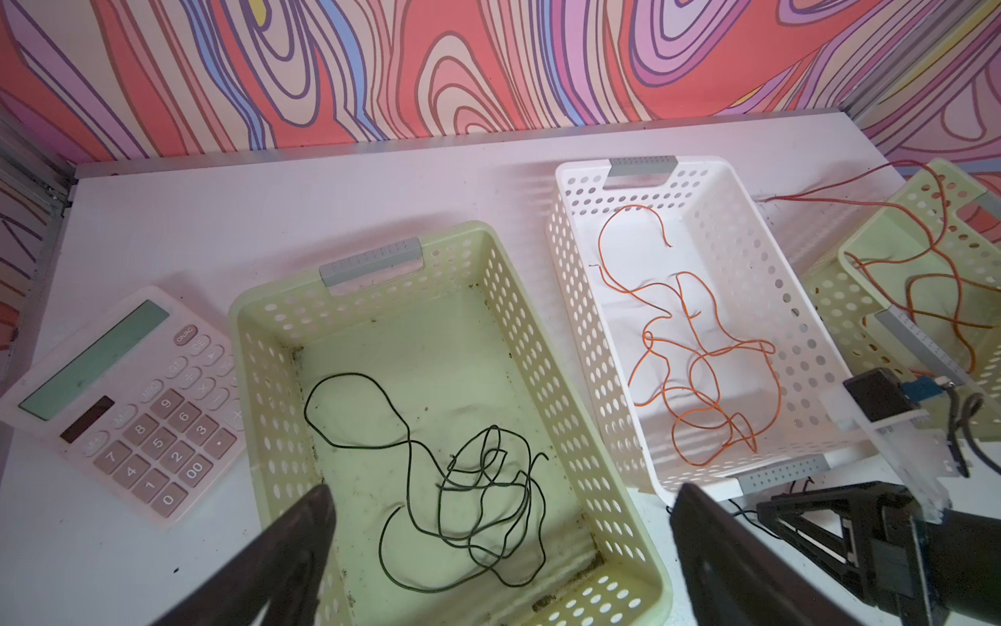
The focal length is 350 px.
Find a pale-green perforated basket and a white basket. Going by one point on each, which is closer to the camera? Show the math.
Pale-green perforated basket: pixel (443, 331), depth ~ 34.9 cm
White basket: pixel (724, 246), depth ~ 39.6 cm
Comparison: 34.9 < 39.6
Answer: pale-green perforated basket
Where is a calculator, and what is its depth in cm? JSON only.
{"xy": [130, 398], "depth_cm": 26.9}
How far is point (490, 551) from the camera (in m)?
0.28
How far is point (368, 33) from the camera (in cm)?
37.0
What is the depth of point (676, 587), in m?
0.29
